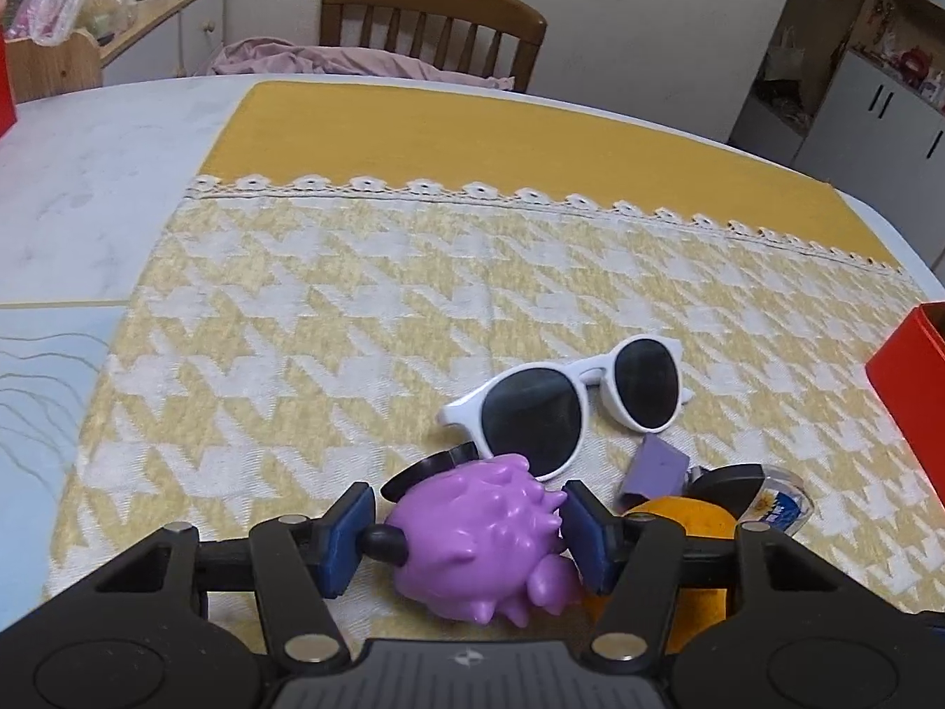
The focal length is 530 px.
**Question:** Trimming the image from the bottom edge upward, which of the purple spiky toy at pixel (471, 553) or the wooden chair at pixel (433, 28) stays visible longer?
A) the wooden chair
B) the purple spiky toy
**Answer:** A) the wooden chair

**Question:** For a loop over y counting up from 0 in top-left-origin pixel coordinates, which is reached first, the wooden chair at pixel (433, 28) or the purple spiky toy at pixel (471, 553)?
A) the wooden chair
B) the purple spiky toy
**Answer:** A) the wooden chair

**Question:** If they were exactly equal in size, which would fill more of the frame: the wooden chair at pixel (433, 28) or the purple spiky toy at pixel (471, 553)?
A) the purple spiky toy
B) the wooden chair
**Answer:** A) the purple spiky toy

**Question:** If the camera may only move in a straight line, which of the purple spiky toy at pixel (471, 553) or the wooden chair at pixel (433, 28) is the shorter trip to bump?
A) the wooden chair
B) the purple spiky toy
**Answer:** B) the purple spiky toy

